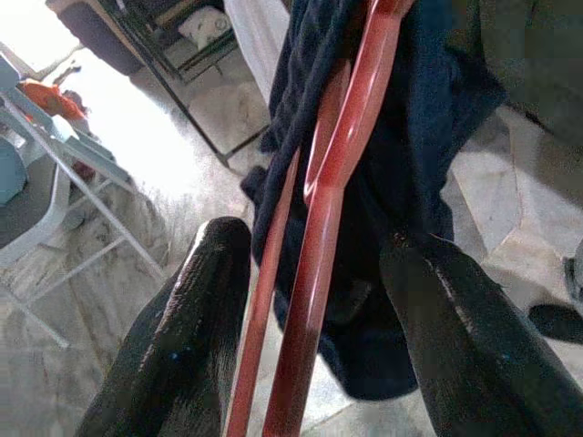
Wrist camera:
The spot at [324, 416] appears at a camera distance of 80cm.
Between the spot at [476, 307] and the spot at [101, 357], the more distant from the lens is the spot at [101, 357].
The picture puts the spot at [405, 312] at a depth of 9cm.
